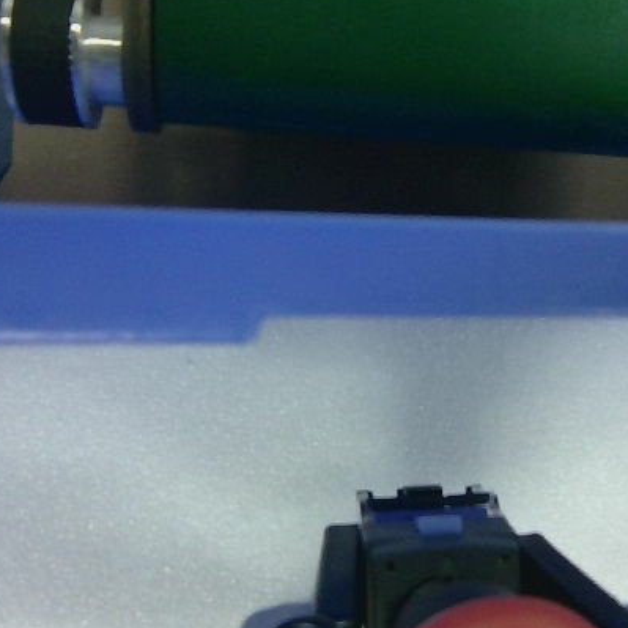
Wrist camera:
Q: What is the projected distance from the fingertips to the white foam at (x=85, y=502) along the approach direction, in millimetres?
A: approximately 40 mm
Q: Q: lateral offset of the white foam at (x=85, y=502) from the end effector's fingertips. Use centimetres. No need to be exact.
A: left 9 cm
